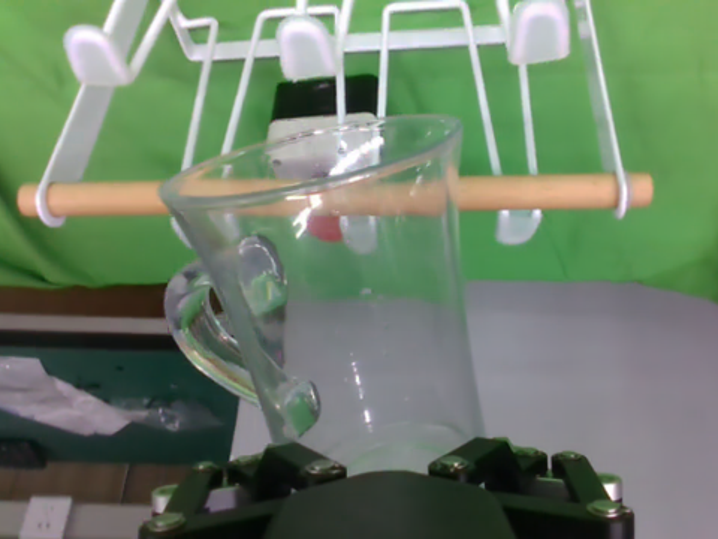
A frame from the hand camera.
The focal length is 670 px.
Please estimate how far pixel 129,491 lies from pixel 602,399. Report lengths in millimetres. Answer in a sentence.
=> The distance is about 1056 mm.
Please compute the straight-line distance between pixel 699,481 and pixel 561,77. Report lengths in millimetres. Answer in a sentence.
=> I get 433 mm.
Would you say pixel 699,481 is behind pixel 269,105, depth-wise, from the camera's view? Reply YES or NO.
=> YES
